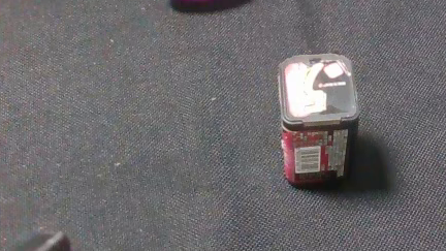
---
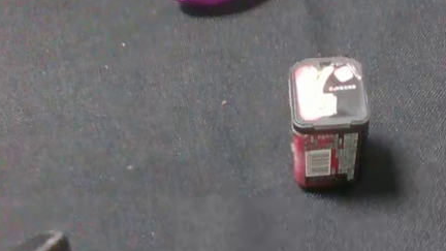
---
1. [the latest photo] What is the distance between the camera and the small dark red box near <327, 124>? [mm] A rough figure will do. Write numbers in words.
three hundred thirty-five millimetres
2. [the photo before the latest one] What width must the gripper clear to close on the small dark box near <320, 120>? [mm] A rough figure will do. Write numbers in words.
forty-two millimetres
